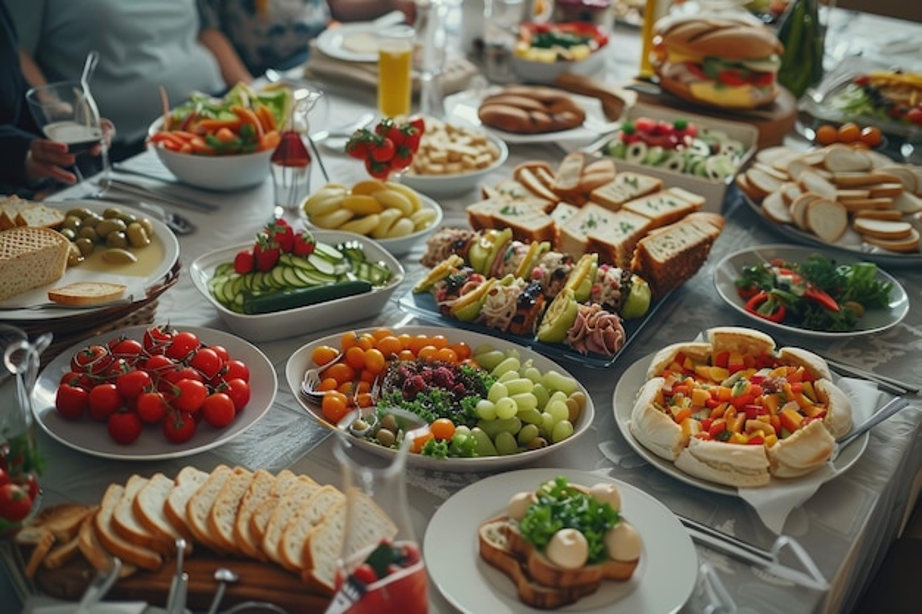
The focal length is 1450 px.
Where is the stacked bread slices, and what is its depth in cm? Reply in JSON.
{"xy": [205, 524], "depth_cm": 130.5}
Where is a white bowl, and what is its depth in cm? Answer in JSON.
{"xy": [305, 312], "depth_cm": 164.2}
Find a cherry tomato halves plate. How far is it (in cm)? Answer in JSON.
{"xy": [153, 435], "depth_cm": 145.4}
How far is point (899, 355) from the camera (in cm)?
170.8
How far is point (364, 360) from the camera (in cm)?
155.2
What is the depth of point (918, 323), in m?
1.783
